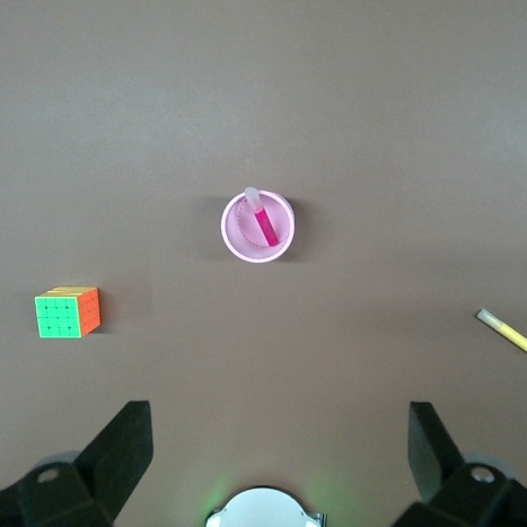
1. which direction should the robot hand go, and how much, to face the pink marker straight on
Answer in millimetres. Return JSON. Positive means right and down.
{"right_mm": -57, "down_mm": -115}
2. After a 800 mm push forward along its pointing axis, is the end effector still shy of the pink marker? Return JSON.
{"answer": false}
